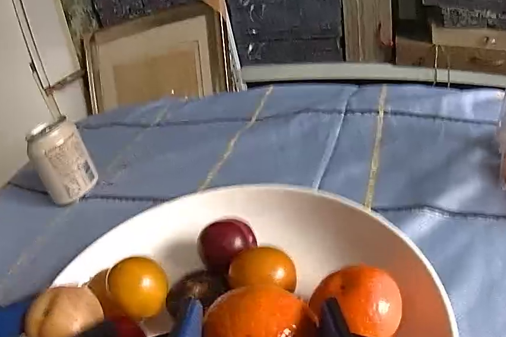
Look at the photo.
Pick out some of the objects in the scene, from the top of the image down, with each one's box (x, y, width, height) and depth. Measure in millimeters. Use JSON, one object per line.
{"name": "wooden picture frame", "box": [84, 1, 143, 113], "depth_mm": 1169}
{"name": "white soda can", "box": [26, 116, 72, 90], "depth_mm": 342}
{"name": "red cherry tomato", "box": [198, 219, 59, 54], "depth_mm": 226}
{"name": "small orange tomato", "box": [228, 246, 69, 46], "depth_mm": 201}
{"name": "small orange tomato", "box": [107, 256, 61, 64], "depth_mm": 195}

